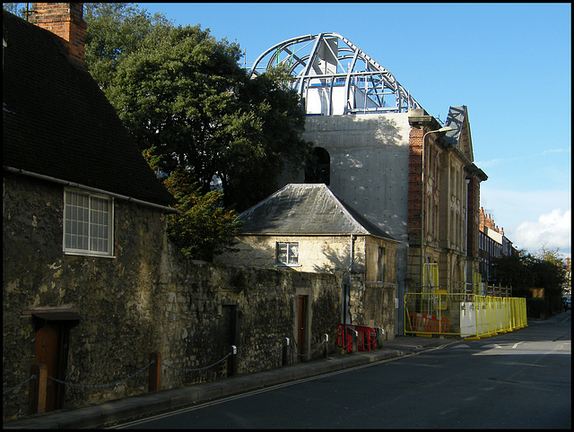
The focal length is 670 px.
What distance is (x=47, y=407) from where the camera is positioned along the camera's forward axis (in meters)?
11.4

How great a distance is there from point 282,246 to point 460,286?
23854mm

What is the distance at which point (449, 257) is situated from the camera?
4528cm

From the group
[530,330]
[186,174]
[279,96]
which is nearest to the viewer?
[186,174]

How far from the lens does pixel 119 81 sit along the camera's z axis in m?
29.8

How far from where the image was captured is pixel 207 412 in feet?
37.5

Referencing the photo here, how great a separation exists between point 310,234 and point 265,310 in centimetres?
1006

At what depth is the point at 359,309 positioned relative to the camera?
1053 inches

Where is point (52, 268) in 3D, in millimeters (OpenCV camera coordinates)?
(-4043, 904, 11547)

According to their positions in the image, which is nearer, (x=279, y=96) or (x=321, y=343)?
(x=321, y=343)

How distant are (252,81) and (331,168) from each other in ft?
30.4

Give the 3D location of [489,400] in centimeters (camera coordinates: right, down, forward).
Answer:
(367, 334, 1214)

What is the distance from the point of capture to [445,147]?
4431 cm

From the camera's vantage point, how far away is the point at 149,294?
13.9m

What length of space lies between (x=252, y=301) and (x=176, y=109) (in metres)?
14.3

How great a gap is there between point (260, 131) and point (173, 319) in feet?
55.9

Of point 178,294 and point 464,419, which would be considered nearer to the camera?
point 464,419

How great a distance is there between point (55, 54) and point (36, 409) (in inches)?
295

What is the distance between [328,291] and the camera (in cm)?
2194

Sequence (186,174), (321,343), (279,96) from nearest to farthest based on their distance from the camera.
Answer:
(321,343), (186,174), (279,96)

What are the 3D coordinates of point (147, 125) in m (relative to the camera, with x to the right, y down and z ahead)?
(-6.17, -4.03, 29.64)

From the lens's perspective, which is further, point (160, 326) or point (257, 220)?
point (257, 220)

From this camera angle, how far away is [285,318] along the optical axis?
18969 mm
